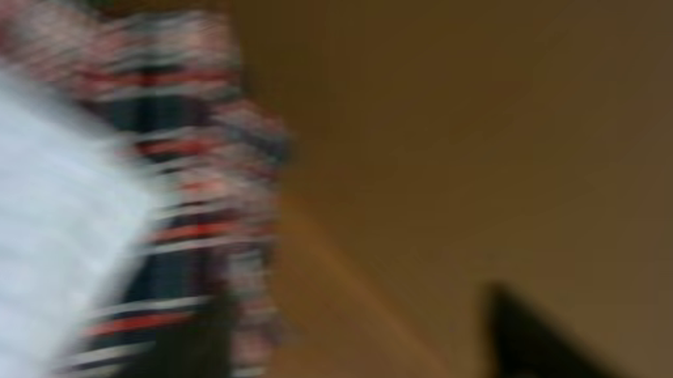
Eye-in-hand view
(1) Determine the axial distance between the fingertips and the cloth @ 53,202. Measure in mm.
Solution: 36mm.
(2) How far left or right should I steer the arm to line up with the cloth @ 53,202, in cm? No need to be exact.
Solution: 9cm to the left.
